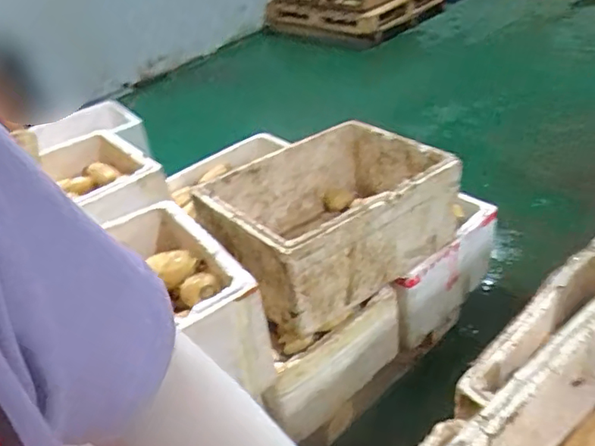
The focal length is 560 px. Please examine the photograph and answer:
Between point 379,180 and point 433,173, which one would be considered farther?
point 379,180

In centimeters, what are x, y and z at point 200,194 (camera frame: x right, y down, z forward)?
(-25.2, -7.5, 147.9)

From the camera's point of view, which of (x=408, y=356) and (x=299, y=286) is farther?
(x=408, y=356)

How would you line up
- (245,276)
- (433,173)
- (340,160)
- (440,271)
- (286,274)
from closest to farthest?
(245,276)
(286,274)
(433,173)
(440,271)
(340,160)

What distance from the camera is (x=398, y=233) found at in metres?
1.421

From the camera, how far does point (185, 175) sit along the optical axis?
7.110 feet

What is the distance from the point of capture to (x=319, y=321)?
139.1 cm

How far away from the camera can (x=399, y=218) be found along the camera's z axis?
1391mm

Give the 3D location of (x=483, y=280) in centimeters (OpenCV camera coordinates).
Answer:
(70.1, 21.7, 206.6)

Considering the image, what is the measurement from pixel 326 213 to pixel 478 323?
0.721 m

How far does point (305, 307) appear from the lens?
131.6 cm

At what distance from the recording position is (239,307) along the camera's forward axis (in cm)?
109.7

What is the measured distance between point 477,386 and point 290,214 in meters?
0.999

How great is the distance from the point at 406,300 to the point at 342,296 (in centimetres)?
34.3

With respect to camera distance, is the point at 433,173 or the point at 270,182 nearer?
the point at 433,173

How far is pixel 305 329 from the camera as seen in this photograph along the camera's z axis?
4.412 ft

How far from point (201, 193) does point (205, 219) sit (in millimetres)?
79

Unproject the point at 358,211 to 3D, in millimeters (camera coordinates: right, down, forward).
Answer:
(145, -27, 1306)

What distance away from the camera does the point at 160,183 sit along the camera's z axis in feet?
5.443

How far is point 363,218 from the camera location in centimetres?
132.0

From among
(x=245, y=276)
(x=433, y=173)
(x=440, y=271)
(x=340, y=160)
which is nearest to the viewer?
(x=245, y=276)

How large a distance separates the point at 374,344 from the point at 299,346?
249mm

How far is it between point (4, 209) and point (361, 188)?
159.9 cm
